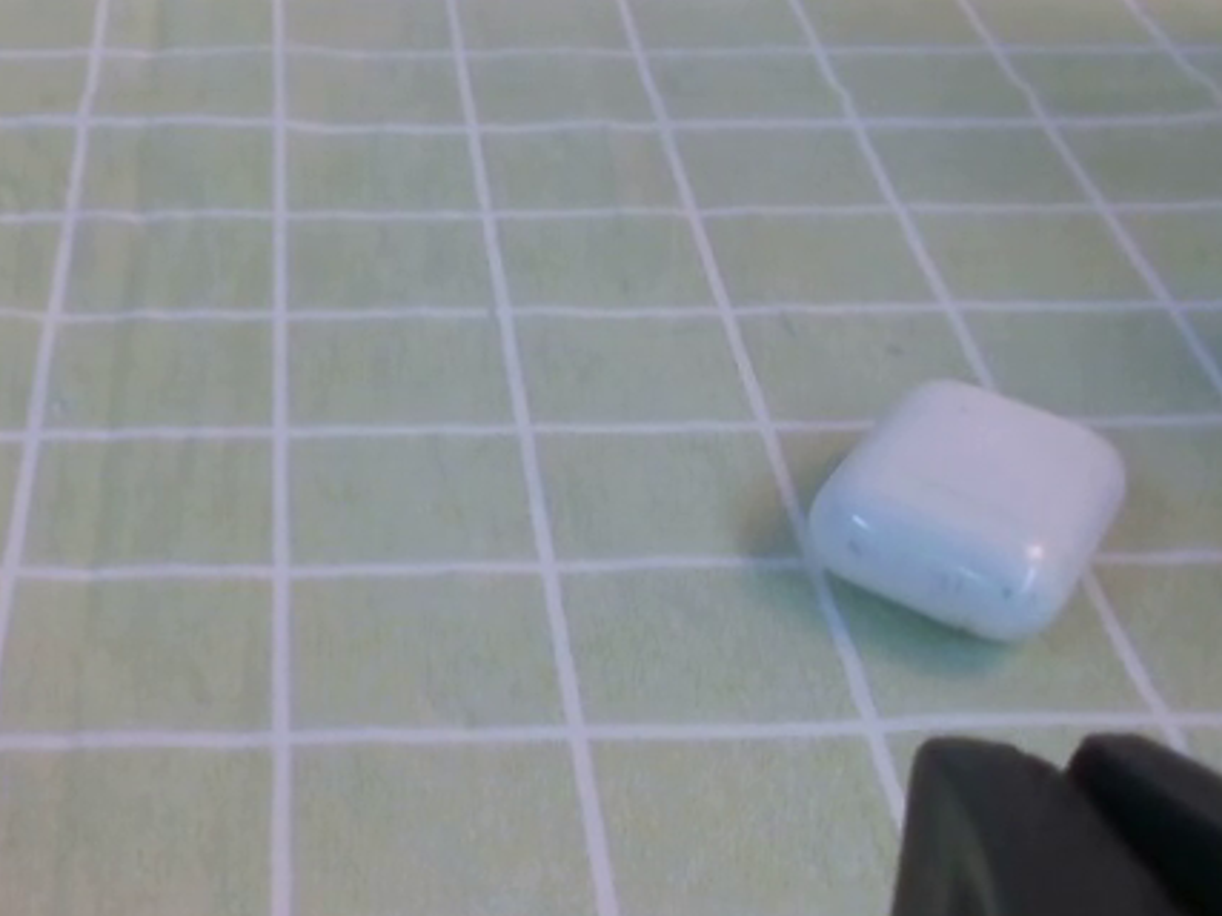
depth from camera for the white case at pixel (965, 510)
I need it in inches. 11.5 inches
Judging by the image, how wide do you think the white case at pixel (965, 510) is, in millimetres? 43 millimetres
